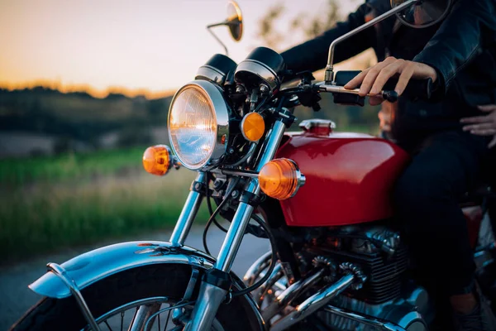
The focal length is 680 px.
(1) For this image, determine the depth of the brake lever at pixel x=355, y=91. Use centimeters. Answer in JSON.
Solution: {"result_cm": 124.7}
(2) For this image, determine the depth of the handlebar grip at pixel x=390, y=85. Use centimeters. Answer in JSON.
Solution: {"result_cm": 128.0}
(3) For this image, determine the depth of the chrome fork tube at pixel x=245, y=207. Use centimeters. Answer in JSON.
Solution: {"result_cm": 128.9}
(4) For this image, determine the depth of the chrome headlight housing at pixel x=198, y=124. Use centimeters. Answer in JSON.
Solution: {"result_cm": 129.6}
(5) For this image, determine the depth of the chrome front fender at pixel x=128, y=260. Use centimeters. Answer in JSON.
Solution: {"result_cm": 121.5}
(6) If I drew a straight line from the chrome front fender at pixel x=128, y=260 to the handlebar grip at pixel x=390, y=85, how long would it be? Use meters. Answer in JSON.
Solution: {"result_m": 0.579}
